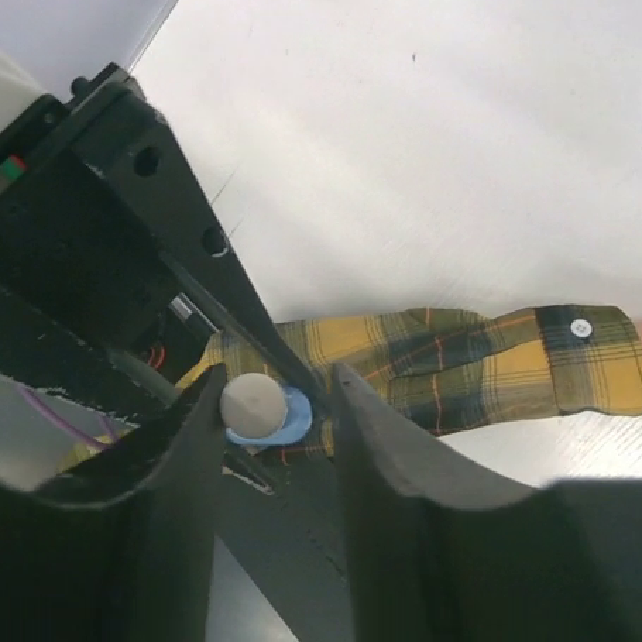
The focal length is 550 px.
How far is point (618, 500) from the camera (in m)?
0.03
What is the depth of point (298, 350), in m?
0.43
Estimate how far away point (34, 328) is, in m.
0.13
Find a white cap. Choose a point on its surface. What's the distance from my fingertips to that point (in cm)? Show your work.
Where the fingertips would meet: pixel (278, 375), depth ≈ 14.9 cm
White cap: pixel (251, 401), depth ≈ 12.8 cm
Forward = object depth − fingertip depth = 12.8 − 14.9 = -2.1 cm
Right of the fingertips ≈ -0.6 cm
Down from the fingertips ≈ 0.4 cm
Straight-line distance = √(forward² + right² + down²) = √((-2.1)² + (-0.6)² + 0.4²) = 2.2 cm
